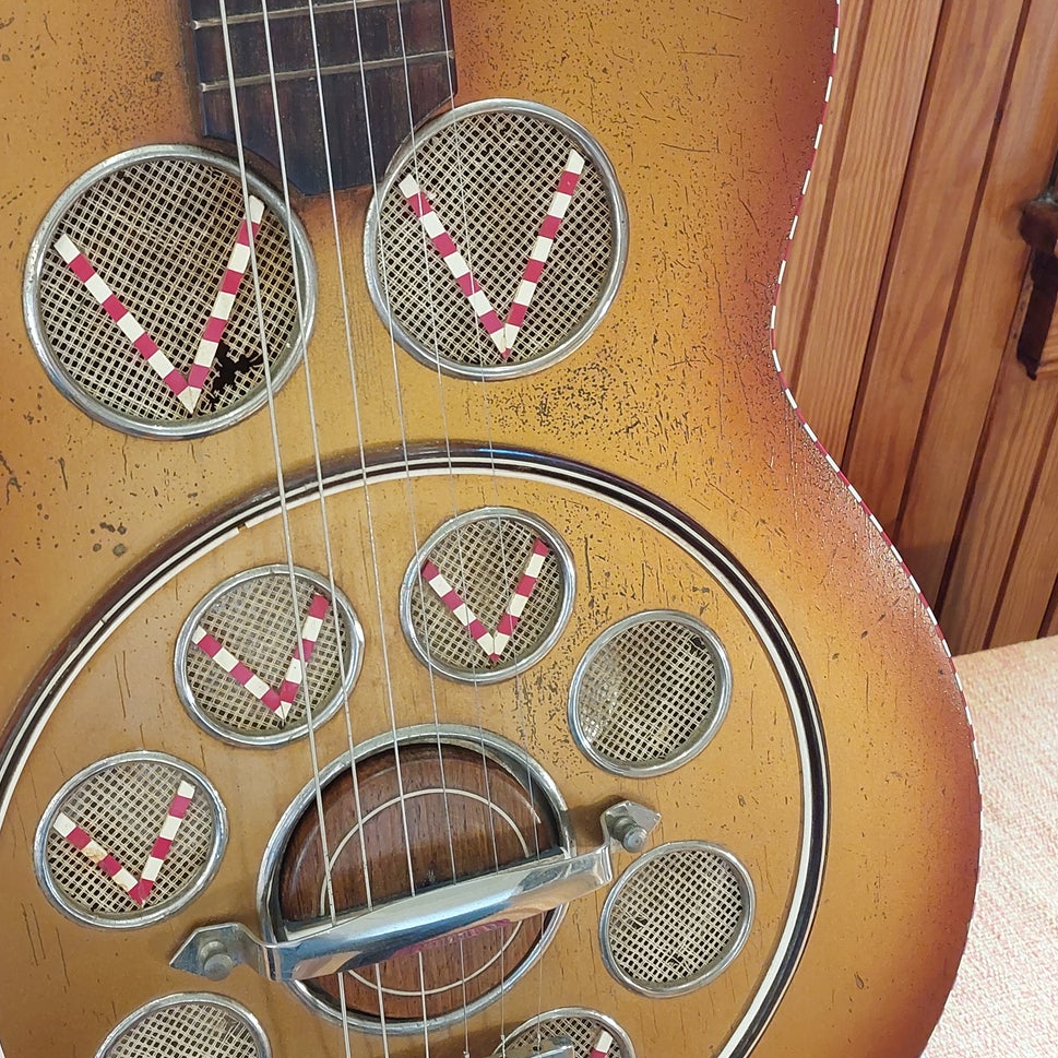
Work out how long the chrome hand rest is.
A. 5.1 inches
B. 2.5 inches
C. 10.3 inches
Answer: A
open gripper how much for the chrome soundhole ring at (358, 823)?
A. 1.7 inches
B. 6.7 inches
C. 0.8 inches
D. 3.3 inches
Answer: D
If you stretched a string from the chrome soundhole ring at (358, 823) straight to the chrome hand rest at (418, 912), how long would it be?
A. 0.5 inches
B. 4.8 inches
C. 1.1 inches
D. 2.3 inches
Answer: C
